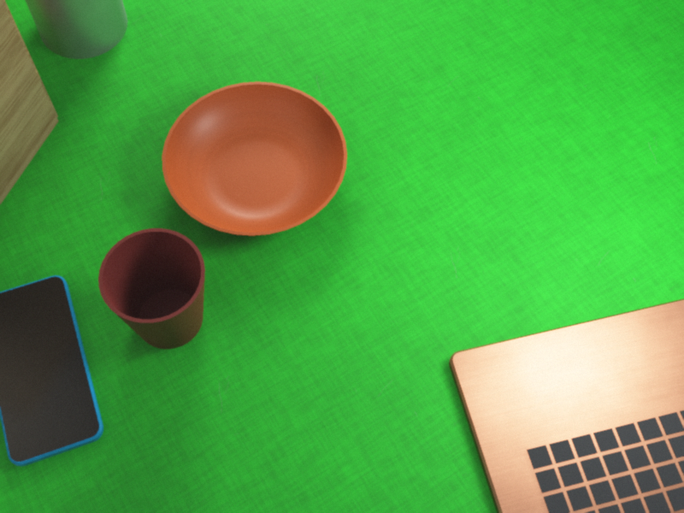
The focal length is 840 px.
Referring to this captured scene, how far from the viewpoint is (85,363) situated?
2.312ft

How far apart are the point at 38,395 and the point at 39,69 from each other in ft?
1.150

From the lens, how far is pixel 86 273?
75.2 centimetres

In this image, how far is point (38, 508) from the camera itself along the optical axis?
65.7 centimetres

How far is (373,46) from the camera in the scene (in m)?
0.879

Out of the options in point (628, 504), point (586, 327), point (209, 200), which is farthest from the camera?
point (209, 200)

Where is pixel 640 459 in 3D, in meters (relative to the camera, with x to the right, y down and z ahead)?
(0.238, 0.161, 0.671)

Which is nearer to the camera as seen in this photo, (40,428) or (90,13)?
(40,428)

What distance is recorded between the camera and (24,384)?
2.279ft

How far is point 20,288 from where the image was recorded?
2.410 feet

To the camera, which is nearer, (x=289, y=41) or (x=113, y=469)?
(x=113, y=469)

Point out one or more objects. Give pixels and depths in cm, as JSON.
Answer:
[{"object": "bowl", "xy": [254, 158], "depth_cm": 80.7}, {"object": "phone", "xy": [44, 374], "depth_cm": 69.9}, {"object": "cup", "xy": [156, 285], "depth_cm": 73.2}]

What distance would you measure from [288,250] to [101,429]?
222 millimetres

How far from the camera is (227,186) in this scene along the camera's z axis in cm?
79.2

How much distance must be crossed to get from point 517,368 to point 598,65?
0.357m

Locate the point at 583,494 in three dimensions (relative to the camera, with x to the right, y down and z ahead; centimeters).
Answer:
(18.8, 18.5, 65.7)

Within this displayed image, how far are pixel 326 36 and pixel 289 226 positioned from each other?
0.253m

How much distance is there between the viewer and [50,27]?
32.60 inches
